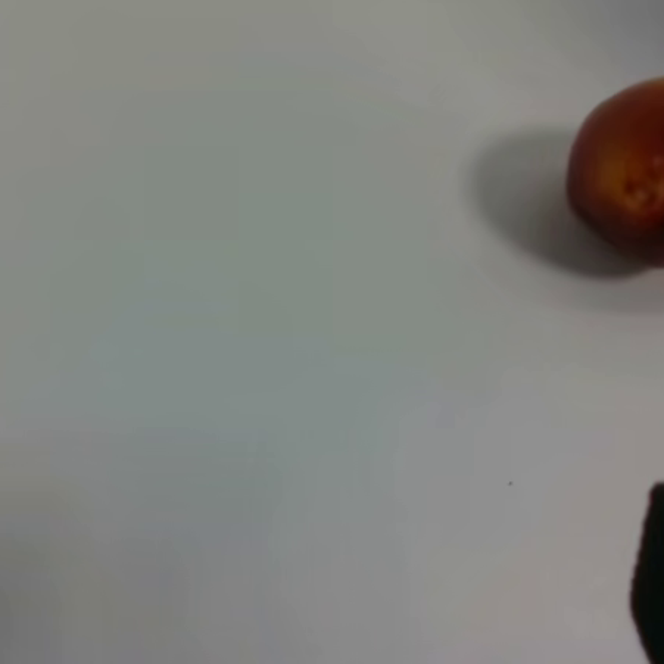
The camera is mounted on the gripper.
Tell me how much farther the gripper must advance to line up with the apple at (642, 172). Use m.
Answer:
about 0.243 meters
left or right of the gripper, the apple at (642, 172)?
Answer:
right
